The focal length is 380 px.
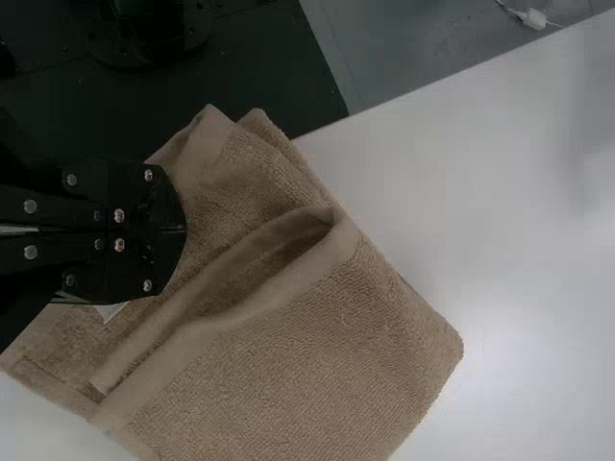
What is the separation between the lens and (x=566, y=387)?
340mm

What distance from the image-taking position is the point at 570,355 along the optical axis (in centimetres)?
34.2

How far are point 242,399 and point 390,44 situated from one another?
1.290 m

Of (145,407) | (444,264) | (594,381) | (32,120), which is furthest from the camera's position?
(32,120)

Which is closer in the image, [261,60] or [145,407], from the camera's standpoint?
[145,407]

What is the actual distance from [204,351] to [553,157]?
0.335 m

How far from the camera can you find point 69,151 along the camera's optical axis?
1.982 feet

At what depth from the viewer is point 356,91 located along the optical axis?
1.209 meters

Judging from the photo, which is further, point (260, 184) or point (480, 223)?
point (480, 223)

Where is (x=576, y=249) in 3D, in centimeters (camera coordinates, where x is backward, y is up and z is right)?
(-34.8, -2.0, 24.5)

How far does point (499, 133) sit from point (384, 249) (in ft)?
0.483

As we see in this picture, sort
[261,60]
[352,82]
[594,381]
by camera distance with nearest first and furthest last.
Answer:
[594,381] < [261,60] < [352,82]

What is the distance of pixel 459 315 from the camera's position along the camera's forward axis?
29.9 cm

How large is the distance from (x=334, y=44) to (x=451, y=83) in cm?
99.4

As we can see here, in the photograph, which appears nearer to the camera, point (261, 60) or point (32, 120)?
point (32, 120)

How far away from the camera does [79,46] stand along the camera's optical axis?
0.625 metres

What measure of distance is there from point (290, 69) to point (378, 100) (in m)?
0.565

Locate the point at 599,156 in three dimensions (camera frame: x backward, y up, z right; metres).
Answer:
(-0.362, 0.070, 0.277)

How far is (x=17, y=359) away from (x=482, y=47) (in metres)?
1.624

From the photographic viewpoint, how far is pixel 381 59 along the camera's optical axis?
123.8cm

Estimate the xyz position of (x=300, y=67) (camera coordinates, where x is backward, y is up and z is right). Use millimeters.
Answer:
(-759, 324, -23)

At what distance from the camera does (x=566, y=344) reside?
13.44 inches

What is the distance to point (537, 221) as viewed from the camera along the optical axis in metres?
0.331
